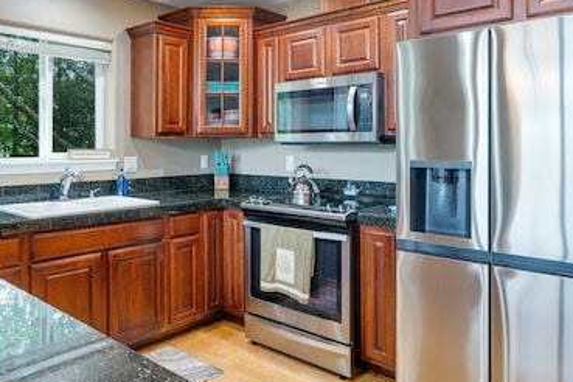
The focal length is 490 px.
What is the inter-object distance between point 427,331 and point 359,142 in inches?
45.5

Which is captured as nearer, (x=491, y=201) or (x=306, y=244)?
(x=491, y=201)

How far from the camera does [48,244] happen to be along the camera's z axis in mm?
2443

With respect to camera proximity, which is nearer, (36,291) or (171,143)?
(36,291)

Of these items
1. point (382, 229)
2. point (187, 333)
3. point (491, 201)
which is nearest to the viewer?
point (491, 201)

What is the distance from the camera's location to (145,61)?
3.42 meters

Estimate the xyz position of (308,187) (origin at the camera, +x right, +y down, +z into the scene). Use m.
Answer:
(0.13, -0.04, 3.42)

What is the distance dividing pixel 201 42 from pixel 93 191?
134cm

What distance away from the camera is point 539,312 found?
6.85ft

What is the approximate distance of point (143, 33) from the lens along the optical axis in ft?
11.1

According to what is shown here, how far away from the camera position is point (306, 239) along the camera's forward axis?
2949 millimetres

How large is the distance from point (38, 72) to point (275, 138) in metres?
1.70

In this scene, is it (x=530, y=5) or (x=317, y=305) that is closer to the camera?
(x=530, y=5)

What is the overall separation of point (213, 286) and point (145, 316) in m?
0.60

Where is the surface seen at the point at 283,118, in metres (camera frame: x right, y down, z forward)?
(-0.03, -0.51, 3.42)

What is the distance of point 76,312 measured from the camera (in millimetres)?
2637

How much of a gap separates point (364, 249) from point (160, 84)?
1.79m

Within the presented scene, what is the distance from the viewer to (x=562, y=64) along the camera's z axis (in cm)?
196

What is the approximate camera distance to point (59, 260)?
2507 millimetres

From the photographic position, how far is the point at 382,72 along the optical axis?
3.01 meters

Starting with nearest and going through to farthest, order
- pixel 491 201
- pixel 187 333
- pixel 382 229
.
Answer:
1. pixel 491 201
2. pixel 382 229
3. pixel 187 333

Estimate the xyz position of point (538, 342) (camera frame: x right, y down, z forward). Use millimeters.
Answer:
(928, 558, 2104)

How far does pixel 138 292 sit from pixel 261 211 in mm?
904
